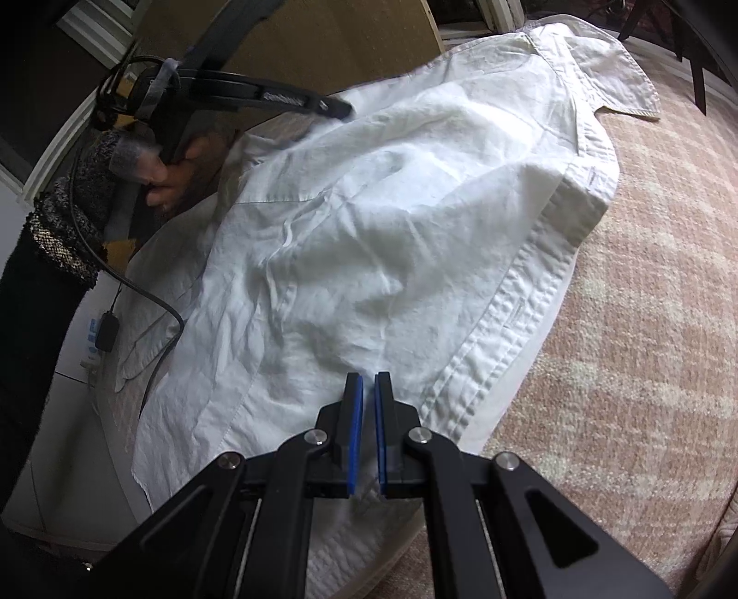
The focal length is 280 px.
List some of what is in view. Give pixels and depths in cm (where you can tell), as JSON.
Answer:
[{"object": "pink-and-cream checked carpet", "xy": [622, 323]}, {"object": "white woven cotton-like shirt", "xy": [392, 221], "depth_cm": 13.4}]

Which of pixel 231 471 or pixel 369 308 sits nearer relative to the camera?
pixel 231 471

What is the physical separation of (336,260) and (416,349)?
0.061m

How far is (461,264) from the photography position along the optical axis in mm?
122

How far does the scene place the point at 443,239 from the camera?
0.126m

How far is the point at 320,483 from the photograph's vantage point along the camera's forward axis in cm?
6.6

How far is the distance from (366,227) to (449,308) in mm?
58

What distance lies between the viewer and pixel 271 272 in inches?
6.28

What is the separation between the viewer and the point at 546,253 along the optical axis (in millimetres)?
111

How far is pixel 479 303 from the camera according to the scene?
11.6cm

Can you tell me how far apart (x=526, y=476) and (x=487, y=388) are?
1.83 inches

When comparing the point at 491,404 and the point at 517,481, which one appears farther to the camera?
the point at 491,404

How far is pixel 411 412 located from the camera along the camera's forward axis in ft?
0.305

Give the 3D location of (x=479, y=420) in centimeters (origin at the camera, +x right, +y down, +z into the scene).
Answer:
(4.3, 4.4, 9.8)

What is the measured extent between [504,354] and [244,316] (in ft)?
0.467

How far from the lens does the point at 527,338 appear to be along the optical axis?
0.105 metres

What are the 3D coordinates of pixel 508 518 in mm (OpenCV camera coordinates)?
(35, 54, 51)

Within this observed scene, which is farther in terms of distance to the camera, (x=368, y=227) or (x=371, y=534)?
(x=368, y=227)
